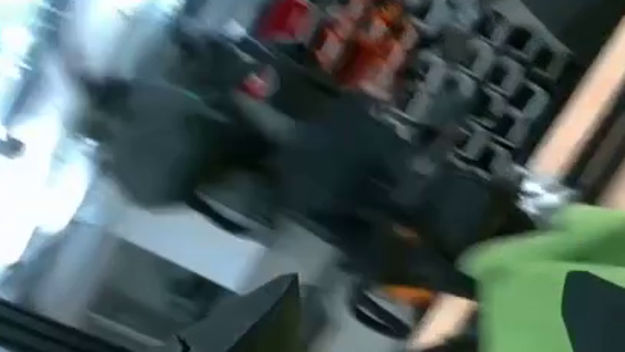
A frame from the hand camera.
Between the point at column 16, row 71 and the point at column 5, row 320, the greater distance from the camera belongs to the point at column 16, row 71.
Comparing the point at column 381, row 322 and the point at column 570, row 121, the more distant object is the point at column 381, row 322.
The camera sees the point at column 239, row 328 at a depth of 3.1 inches.
The depth offset of the point at column 546, row 54 relative to the point at column 309, row 135 is 71.9 inches.
